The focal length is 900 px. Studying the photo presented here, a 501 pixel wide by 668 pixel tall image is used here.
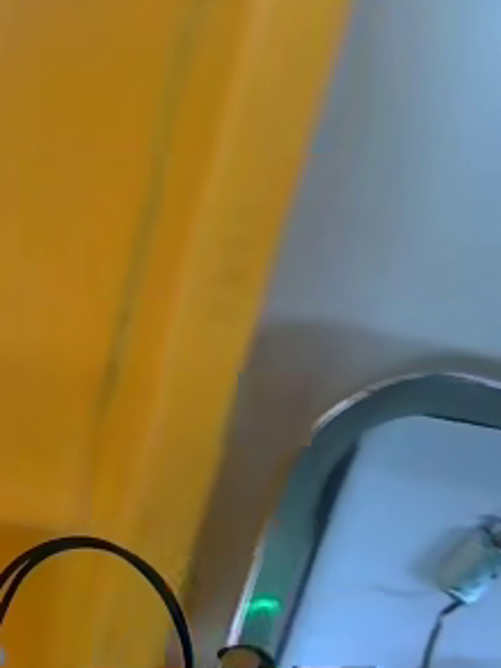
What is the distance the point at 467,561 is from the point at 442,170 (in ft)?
0.386

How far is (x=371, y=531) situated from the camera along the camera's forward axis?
0.887ft

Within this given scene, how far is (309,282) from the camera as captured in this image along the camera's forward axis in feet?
0.794

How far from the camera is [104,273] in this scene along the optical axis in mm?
233

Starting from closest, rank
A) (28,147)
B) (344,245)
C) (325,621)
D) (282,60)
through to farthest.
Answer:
(282,60) → (28,147) → (344,245) → (325,621)

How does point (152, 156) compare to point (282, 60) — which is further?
point (152, 156)

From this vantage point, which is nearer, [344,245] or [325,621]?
[344,245]

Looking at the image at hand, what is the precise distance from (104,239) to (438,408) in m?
0.094

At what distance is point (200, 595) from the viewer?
10.91 inches

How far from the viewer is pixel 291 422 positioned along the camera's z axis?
25.7 cm

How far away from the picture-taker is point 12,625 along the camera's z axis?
9.01 inches

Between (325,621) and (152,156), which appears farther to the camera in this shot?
(325,621)

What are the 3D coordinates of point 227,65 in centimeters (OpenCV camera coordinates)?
(-0.4, -5.1, 16.7)

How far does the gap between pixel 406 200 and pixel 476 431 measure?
0.235 feet

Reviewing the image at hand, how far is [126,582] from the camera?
191 millimetres

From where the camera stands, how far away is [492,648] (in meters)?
0.294

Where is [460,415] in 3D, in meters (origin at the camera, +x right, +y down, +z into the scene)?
(0.053, 0.020, 0.227)

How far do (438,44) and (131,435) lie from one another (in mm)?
122

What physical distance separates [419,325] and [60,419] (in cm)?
10.2

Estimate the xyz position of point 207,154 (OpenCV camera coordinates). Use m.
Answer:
(-0.008, -0.034, 0.167)

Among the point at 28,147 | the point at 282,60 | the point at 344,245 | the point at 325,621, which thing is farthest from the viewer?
the point at 325,621

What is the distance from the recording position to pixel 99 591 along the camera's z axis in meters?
0.194

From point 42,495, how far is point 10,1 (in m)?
0.133
